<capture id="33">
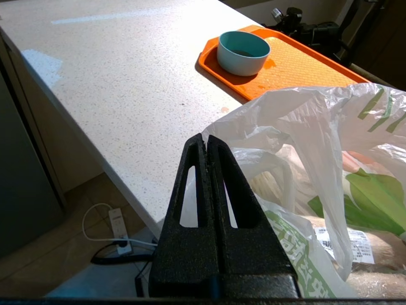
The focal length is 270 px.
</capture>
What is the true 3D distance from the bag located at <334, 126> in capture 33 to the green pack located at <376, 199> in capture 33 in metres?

0.183 metres.

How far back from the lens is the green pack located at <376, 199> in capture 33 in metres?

0.394 metres.

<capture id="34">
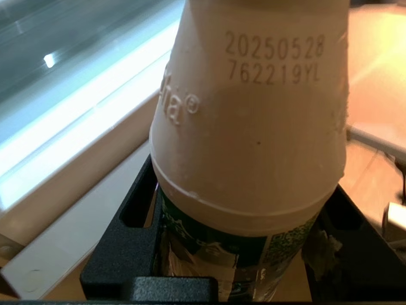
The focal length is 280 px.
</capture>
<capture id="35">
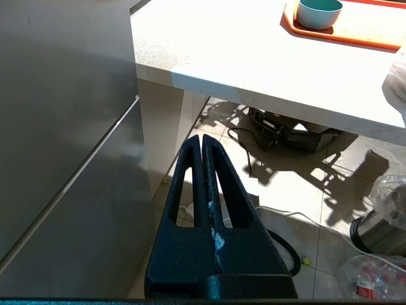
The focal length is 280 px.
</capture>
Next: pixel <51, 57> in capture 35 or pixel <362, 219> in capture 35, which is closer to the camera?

Pixel <51, 57> in capture 35.

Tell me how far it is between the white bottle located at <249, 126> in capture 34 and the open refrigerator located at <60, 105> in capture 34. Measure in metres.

0.349 metres.

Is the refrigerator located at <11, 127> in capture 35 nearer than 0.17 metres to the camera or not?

No.

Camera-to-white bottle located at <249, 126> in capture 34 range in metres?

0.060 metres.

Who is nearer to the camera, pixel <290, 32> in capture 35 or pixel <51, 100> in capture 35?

Pixel <51, 100> in capture 35.

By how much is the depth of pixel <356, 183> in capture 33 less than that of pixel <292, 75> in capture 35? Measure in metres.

0.204 metres.

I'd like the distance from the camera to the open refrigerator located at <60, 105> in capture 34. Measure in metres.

0.350 metres.

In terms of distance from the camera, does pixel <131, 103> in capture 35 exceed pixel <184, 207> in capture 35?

No.

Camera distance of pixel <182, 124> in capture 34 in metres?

0.067 metres.

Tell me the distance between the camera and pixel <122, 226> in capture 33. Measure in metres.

1.157 metres.

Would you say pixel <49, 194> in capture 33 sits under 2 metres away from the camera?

Yes.

